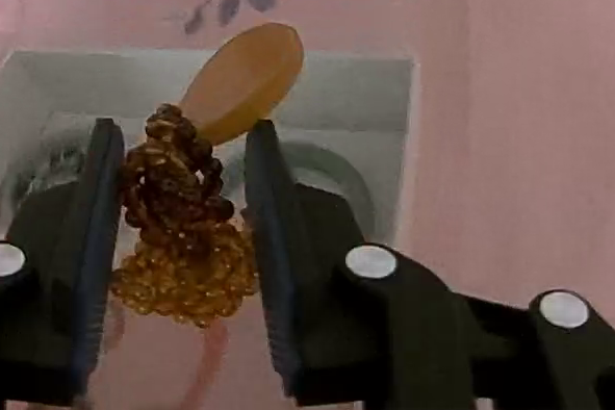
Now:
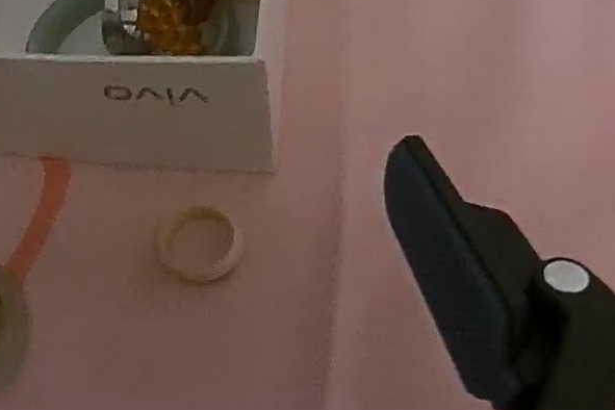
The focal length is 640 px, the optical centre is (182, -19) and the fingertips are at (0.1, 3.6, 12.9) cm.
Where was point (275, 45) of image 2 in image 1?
[407, 218]
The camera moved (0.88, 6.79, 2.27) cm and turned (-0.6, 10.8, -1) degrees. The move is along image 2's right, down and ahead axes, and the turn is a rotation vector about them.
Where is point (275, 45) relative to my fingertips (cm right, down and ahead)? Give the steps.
Same point in image 1: (407, 218)
Lens distortion: too large to triangulate
Depth by eye ≈ 17.0 cm
Right of the camera = (x - centre x) * depth / focal length = (275 - 182) * 17.0 / 640 = 2.5 cm
Down from the camera = (y - centre y) * depth / focal length = (45 - (-19)) * 17.0 / 640 = 1.7 cm
From the fingertips = (right, down, depth) - fingertips = (2.5, 1.7, 17.0) - (0.1, 3.6, 12.9) = (2.4, -1.9, 4.1) cm
Would closing now pinch that exact spot? no
